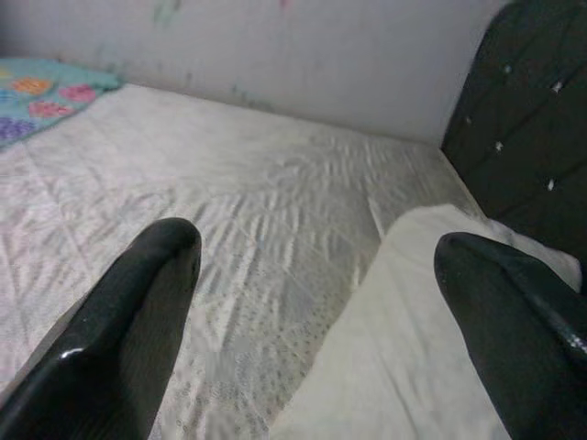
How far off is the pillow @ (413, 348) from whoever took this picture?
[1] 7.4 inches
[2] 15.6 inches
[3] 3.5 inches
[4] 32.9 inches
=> [2] 15.6 inches
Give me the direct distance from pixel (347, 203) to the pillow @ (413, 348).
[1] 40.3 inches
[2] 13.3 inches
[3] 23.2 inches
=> [3] 23.2 inches
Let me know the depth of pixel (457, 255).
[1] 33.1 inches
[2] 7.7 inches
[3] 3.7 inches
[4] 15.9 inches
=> [3] 3.7 inches
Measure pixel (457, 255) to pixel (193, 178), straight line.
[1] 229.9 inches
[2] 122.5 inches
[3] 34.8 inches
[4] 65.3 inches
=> [3] 34.8 inches
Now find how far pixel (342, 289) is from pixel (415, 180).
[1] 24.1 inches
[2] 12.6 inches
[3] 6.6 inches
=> [1] 24.1 inches
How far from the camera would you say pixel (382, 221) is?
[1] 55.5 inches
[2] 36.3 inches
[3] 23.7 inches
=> [2] 36.3 inches
